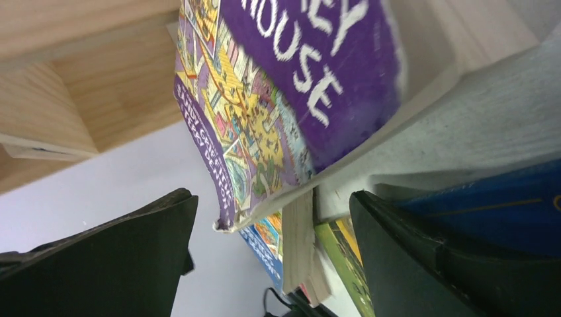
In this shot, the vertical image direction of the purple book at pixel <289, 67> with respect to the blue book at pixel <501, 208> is up.
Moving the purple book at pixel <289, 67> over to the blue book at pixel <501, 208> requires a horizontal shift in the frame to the right.
